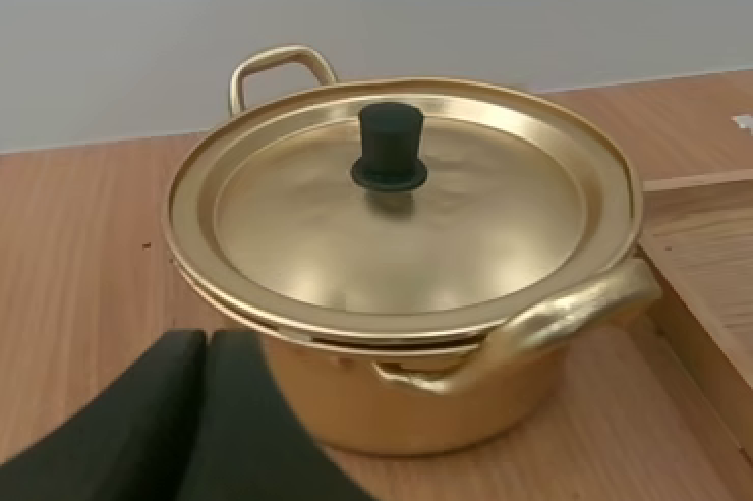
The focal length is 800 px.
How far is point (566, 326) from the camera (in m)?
0.196
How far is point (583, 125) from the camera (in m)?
0.309
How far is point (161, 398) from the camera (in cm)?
9.4
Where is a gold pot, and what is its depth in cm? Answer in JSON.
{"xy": [418, 235], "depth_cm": 25.8}
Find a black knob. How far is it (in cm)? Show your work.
Pixel: (387, 168)
Opposite edges: (389, 102), (389, 192)
Apparent size = 192 − 102 = 90 px
Actual size ≈ 3.1 cm
Depth = focal length × actual size ÷ apparent size = 800 × 3.1 ÷ 90 = 27.6 cm
